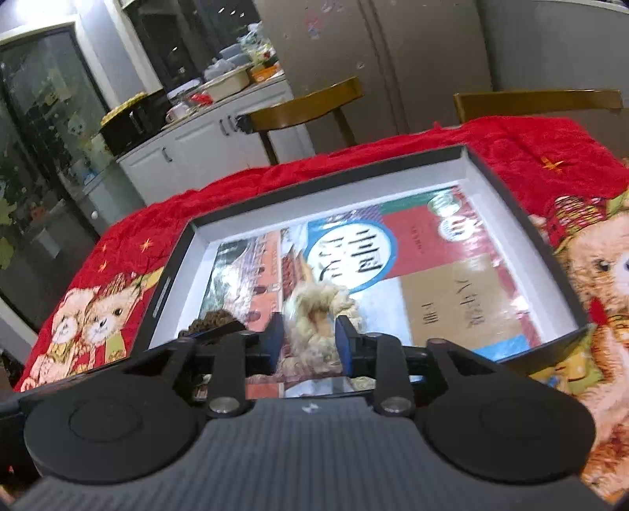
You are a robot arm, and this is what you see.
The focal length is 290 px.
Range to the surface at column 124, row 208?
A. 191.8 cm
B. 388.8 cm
A
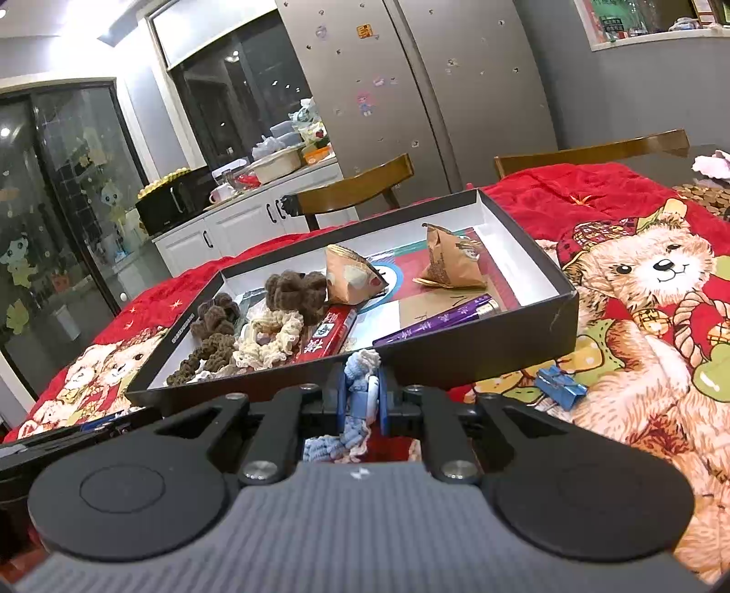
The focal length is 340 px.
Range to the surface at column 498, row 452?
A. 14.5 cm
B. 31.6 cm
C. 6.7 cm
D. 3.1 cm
C
